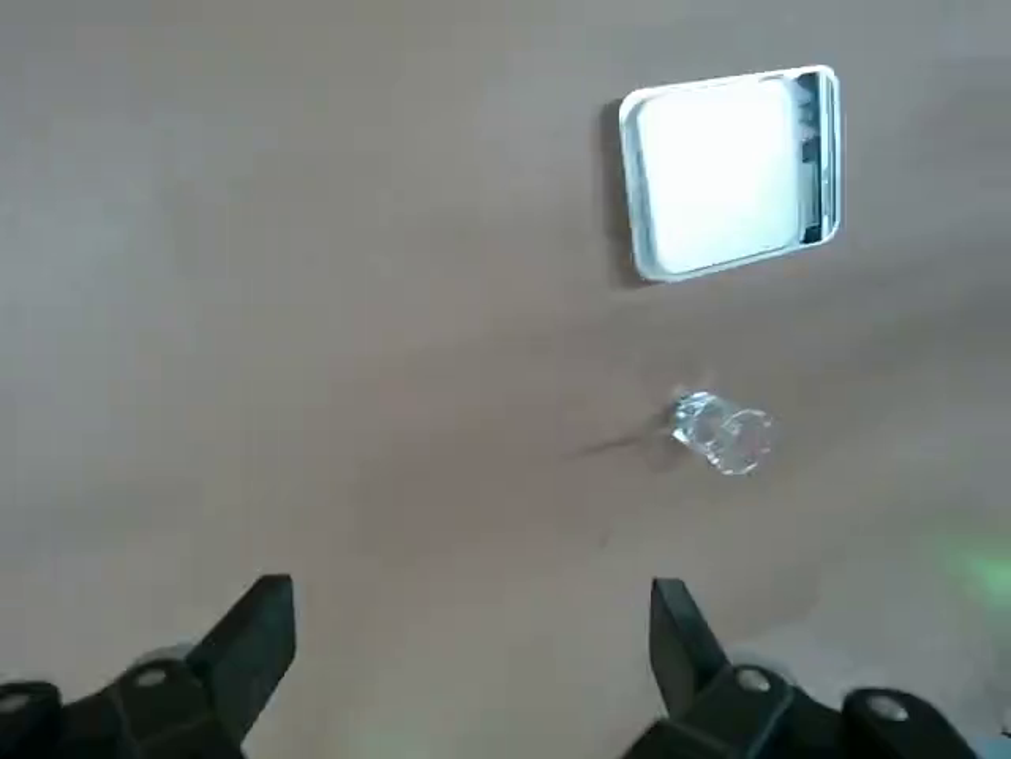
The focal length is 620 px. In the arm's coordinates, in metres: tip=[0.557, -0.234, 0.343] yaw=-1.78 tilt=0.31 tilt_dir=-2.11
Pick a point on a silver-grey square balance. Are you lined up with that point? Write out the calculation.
Silver-grey square balance: pixel (732, 158)
Spot straight below the gripper: (375, 358)
Error right in the image: about 0.282 m
Error up in the image: about 0.153 m
Image right, in the arm's axes = (cos(yaw), sin(yaw)) = (cos(-1.78), sin(-1.78)) = (-0.208, -0.978)
Image up, in the arm's axes = (-sin(yaw), cos(yaw)) = (0.978, -0.208)
Move = error right * image right + error up * image up = 0.282 * (-0.208, -0.978) + 0.153 * (0.978, -0.208) = (0.091, -0.308) m
Target = tip + move = (0.557, -0.234) + (0.091, -0.308) = (0.648, -0.542) m
Distance to move = sqrt(0.091^2 + (-0.308)^2) = 0.321 m
Lined up (within 0.02 m)? 0.321 >= 0.02, so no
